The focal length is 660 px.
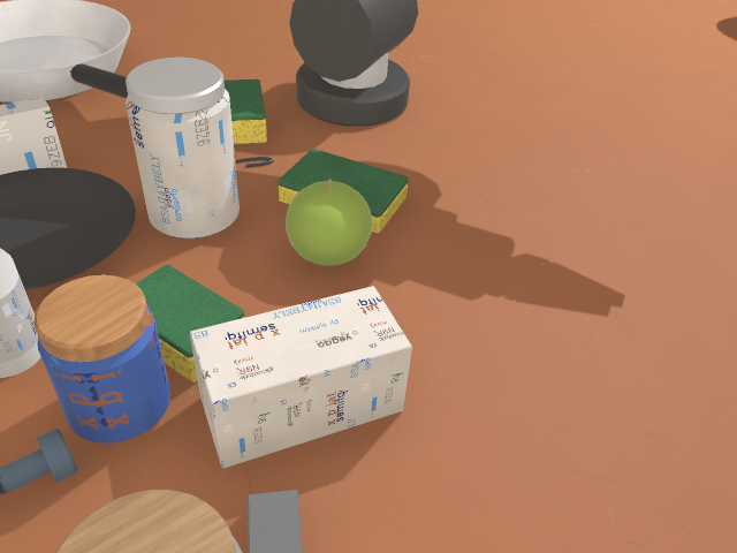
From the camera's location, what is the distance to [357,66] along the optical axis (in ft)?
2.366

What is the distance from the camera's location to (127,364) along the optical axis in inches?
15.42

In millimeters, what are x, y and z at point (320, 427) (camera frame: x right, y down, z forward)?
(-32, 101, 439)

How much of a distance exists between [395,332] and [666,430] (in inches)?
8.27

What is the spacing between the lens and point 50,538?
0.384 m

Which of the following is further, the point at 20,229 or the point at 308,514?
the point at 20,229

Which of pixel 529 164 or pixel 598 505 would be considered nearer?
pixel 598 505

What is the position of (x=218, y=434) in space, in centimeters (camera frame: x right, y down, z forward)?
(-9.1, 9.6, 40.0)

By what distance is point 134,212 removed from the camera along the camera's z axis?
59.5 cm

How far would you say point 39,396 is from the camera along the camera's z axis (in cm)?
45.9

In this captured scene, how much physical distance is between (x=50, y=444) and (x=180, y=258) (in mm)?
216

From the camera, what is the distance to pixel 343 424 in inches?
17.61

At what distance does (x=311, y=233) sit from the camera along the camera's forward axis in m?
0.537

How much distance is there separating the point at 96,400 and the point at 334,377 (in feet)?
0.473

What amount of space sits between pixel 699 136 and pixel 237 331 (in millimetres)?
648

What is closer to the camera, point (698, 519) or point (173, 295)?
point (698, 519)

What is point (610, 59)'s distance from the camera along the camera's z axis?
37.92 inches
